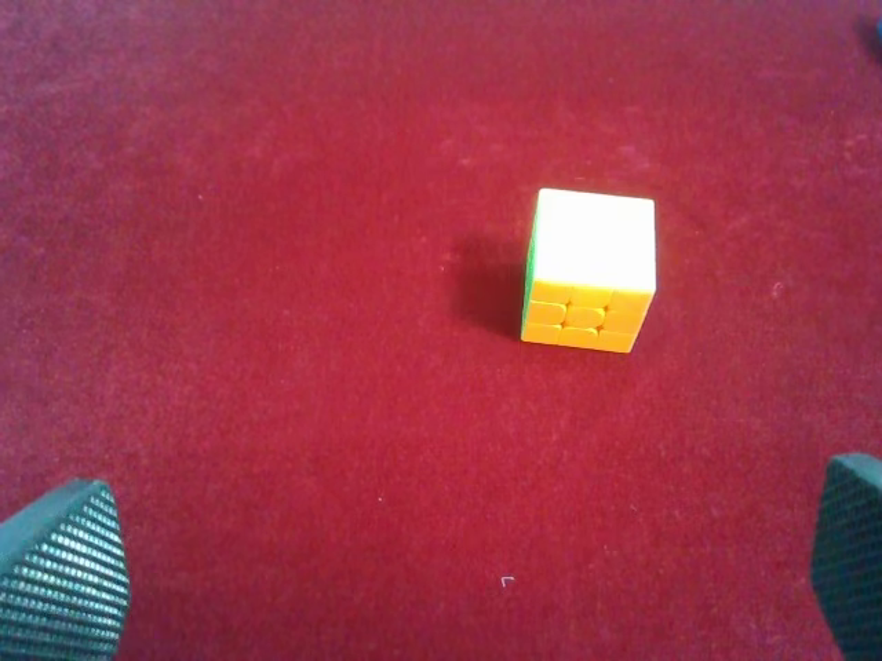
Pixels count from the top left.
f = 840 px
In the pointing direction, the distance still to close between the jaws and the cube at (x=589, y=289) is 260 millimeters.
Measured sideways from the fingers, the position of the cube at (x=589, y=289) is 65 millimeters right.
